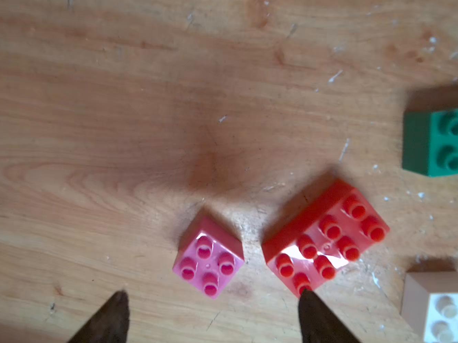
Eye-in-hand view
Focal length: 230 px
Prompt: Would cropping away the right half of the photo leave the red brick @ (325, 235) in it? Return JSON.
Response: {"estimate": "no"}

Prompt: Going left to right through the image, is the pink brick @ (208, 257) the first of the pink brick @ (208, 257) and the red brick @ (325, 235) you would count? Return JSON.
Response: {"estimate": "yes"}

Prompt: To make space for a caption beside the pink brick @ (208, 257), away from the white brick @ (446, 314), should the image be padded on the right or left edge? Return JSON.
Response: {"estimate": "left"}

